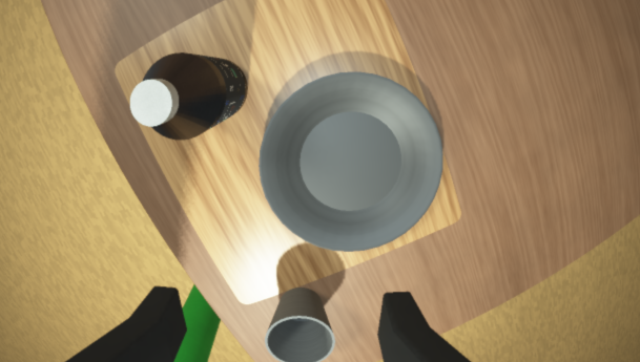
**depth check: the cup at (300,333) beyond the bottle at (188,94)? Answer yes or no.**
Yes

**which is deeper point (570,350) or the plate at (351,162)**
Point (570,350)

**Which is nearer to the camera, would you say: point (546,342) or point (181,177)?**
Point (181,177)

**How far away does point (468,247) sit from the point where this was shot?**
0.45 metres

